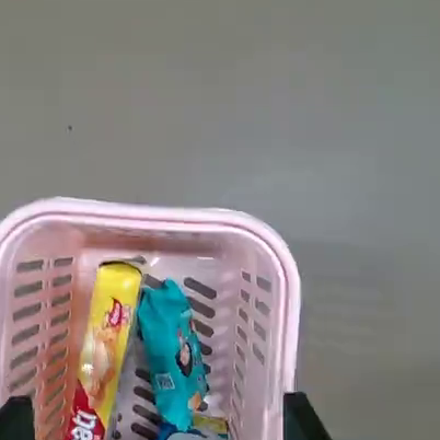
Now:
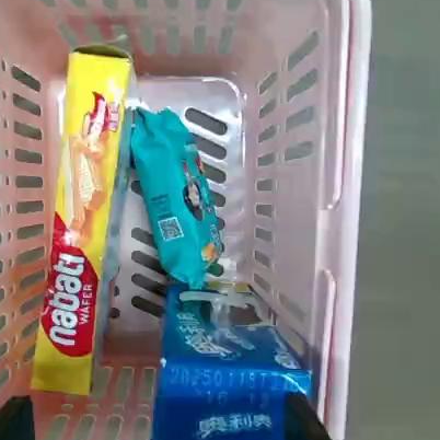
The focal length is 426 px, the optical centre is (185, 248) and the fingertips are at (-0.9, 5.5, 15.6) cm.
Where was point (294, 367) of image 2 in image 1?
out of view
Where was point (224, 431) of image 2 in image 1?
out of view
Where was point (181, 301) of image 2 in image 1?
out of view
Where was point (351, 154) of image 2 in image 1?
[285, 378]
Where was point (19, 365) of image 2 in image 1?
out of view
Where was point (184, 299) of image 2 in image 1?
out of view
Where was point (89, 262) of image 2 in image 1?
[99, 419]
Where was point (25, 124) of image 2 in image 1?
[59, 295]
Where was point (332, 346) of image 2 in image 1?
out of view
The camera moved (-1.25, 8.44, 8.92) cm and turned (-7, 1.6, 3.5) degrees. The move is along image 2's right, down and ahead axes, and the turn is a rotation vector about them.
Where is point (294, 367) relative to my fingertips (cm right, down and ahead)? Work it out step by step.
Same point in image 1: out of view, so can't triangulate
Depth ≈ 16.9 cm
Right of the camera = (x - centre x) · depth / focal length = (294 - 185) · 16.9 / 426 = 4.3 cm
Down from the camera = (y - centre y) · depth / focal length = (367 - 248) · 16.9 / 426 = 4.7 cm
From the fingertips = (right, down, depth) - fingertips = (4.3, 4.7, 16.9) - (-0.9, 5.5, 15.6) = (5.2, -0.8, 1.3) cm
If I closed now, would that point be between the fingertips? no
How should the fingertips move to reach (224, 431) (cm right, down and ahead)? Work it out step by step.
Same point in image 1: out of view, so can't triangulate
Depth ≈ 16.4 cm
Right of the camera = (x - centre x) · depth / focal length = (224 - 185) · 16.4 / 426 = 1.5 cm
Down from the camera = (y - centre y) · depth / focal length = (431 - 248) · 16.4 / 426 = 7.0 cm
From the fingertips = (right, down, depth) - fingertips = (1.5, 7.0, 16.4) - (-0.9, 5.5, 15.6) = (2.4, 1.5, 0.8) cm
If I closed now, would that point be between the fingertips? maybe
